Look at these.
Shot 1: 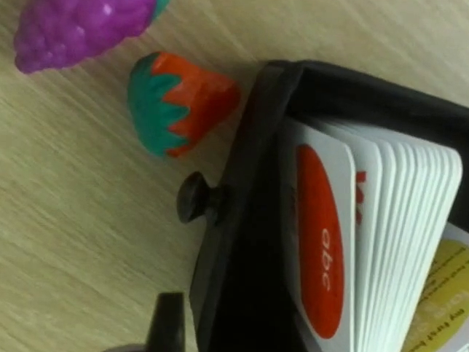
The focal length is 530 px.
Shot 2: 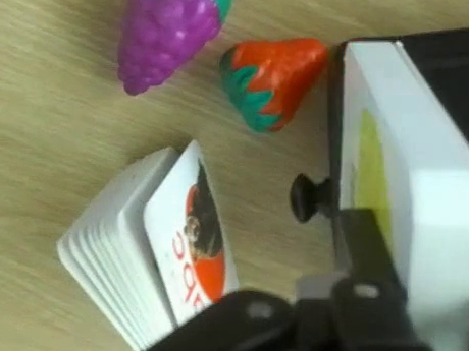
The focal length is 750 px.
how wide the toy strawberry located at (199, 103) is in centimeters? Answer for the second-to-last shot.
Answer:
4.2
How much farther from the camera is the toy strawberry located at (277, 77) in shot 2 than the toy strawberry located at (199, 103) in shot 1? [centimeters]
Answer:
11.3
